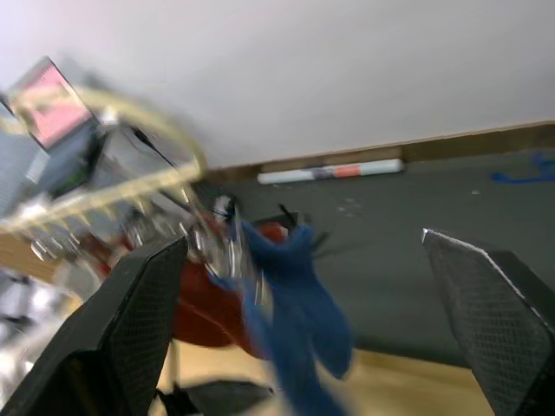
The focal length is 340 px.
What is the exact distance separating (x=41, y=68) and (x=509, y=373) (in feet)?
4.732

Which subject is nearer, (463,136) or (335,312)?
(335,312)

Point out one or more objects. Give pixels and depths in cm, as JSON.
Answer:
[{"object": "blue socks", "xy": [295, 313], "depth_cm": 15.5}]

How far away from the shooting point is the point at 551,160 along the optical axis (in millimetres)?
914

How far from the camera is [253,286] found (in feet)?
0.493

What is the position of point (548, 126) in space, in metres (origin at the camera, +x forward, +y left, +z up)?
(0.887, -0.720, 0.208)

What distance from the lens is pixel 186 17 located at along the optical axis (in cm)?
88.7

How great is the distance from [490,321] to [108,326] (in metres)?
0.077

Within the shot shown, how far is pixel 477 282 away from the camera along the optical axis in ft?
0.253

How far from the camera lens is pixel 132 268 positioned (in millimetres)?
74

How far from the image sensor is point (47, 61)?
1110mm

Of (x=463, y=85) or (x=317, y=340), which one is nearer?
(x=317, y=340)

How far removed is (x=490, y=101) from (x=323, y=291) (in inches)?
37.26

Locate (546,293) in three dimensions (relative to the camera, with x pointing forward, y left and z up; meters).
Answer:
(0.065, -0.052, -0.017)

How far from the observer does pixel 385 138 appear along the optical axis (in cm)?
108.8

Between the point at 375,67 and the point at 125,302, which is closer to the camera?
the point at 125,302

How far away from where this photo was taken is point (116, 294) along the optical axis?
0.067 metres
